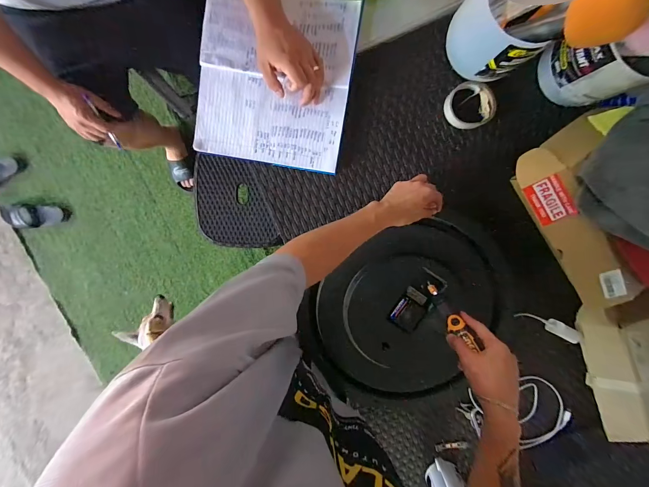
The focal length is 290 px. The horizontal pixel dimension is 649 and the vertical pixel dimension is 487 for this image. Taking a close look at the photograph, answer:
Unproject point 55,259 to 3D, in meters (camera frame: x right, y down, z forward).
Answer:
(-1.175, 0.069, 1.254)

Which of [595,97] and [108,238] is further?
[108,238]

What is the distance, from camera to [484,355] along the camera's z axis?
40.8 centimetres

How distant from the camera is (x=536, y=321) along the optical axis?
0.63m

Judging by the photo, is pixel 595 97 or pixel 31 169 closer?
pixel 595 97

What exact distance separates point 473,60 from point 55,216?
1587mm

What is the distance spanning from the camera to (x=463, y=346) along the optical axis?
42.4cm

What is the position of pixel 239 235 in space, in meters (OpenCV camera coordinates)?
(-0.256, -0.025, 0.860)

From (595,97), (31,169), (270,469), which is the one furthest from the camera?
(31,169)

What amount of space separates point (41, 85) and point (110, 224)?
73.8 cm

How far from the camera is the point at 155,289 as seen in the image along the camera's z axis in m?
1.29

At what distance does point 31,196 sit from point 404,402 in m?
1.61

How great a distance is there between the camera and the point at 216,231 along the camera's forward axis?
85.5 cm

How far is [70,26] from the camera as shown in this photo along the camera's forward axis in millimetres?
686

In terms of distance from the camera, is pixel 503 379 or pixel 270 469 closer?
pixel 270 469

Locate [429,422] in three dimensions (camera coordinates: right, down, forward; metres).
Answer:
(0.238, 0.408, 0.653)

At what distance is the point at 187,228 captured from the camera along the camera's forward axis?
126.3 cm

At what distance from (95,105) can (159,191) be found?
0.59m

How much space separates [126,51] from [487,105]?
0.96 metres

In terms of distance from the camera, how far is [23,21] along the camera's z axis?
0.61m

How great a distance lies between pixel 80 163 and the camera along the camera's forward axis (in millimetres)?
1210

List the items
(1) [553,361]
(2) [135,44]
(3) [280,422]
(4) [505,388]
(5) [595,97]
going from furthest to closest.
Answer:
(2) [135,44] → (1) [553,361] → (5) [595,97] → (4) [505,388] → (3) [280,422]

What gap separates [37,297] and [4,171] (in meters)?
0.55
